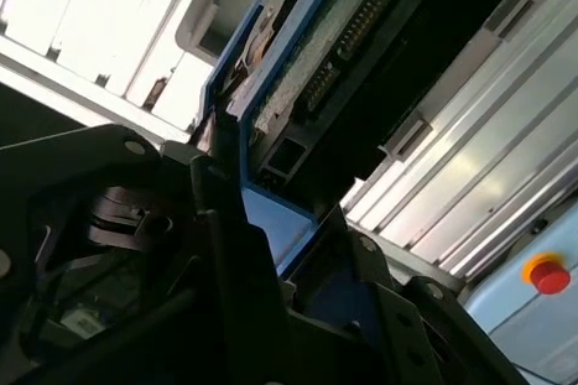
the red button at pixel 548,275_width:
1.1 in
